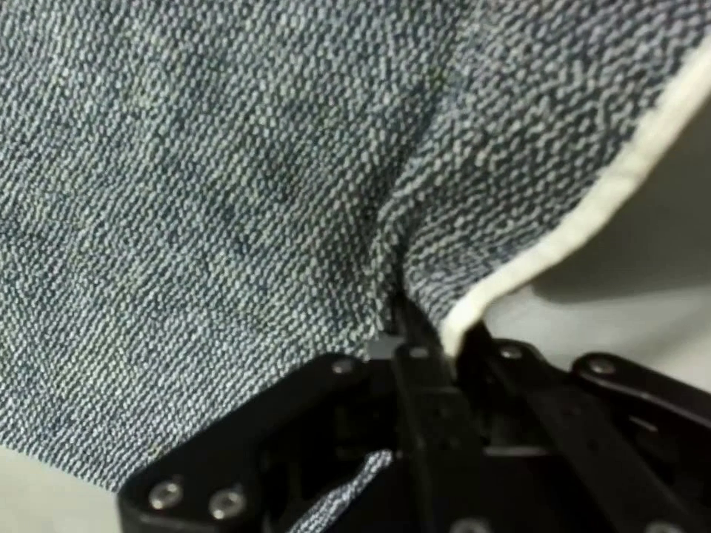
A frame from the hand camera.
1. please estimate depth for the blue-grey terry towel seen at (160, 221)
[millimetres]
191 mm.
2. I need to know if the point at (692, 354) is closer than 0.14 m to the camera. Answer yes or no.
No.
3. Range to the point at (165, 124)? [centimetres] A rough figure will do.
18 cm.
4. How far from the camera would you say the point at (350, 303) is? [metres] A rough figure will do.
0.18 m.
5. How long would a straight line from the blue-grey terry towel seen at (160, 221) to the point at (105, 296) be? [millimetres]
43 mm.
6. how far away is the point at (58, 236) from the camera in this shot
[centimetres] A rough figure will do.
20 cm.
